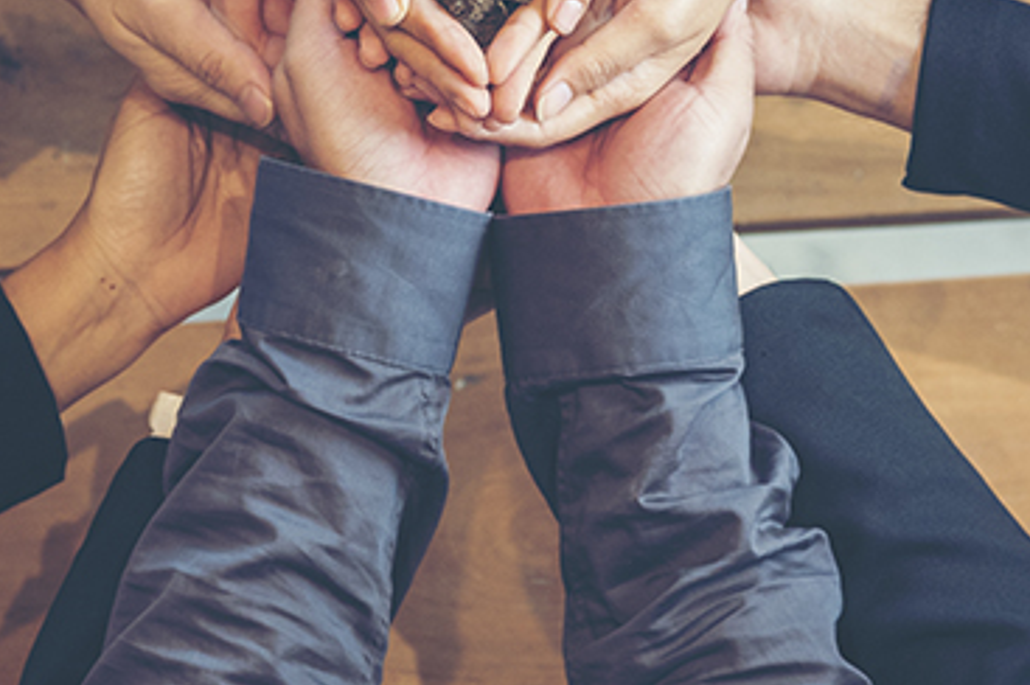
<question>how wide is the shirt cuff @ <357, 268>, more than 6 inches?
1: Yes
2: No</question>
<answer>2</answer>
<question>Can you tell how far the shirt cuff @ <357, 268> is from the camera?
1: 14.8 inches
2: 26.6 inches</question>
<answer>2</answer>
